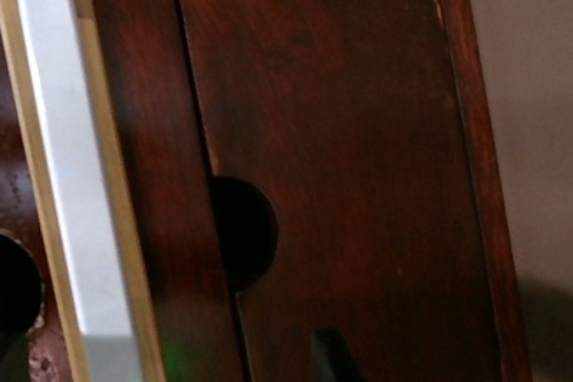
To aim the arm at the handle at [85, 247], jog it 2.0 centimetres left and 2.6 centimetres up.
